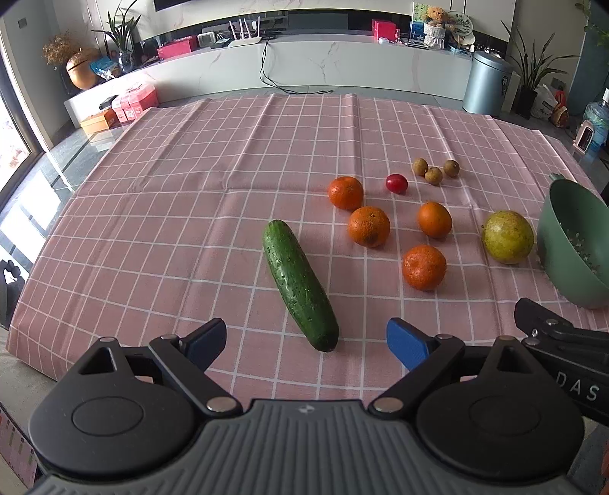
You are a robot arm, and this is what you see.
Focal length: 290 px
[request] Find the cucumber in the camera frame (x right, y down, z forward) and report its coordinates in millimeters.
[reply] (-6, 27, 260)
